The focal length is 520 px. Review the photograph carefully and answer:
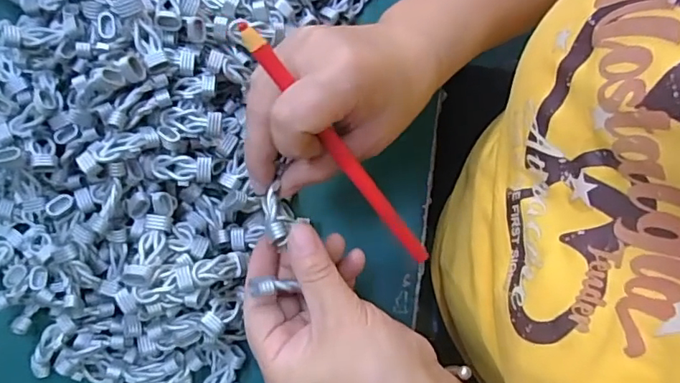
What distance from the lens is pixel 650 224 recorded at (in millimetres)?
198

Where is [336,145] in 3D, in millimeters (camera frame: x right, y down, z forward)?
(-2, -24, 267)

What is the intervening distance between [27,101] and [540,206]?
31.4 centimetres

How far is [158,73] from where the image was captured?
314 mm

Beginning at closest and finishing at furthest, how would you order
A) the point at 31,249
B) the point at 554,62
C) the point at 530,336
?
the point at 530,336
the point at 554,62
the point at 31,249

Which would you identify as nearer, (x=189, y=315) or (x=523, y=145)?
(x=523, y=145)

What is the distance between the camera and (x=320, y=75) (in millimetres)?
236

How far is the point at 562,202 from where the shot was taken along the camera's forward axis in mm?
235

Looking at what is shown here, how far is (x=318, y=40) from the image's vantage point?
0.25 meters

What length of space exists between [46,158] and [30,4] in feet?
0.34

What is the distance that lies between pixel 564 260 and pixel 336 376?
0.12 meters

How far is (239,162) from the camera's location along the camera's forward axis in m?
0.34

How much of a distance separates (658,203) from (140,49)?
11.23 inches

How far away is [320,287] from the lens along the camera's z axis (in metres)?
0.26

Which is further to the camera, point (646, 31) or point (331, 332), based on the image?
point (331, 332)

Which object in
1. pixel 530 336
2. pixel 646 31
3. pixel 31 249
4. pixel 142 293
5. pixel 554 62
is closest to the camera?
pixel 646 31

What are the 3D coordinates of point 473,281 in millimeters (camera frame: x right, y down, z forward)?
(81, 55, 314)

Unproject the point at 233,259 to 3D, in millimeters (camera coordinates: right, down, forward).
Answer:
(-65, 42, 318)

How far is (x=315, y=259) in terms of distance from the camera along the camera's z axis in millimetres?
263

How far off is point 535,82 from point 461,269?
13.3 cm

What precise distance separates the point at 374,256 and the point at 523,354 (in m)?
0.15

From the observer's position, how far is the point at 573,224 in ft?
0.75

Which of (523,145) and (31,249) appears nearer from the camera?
(523,145)
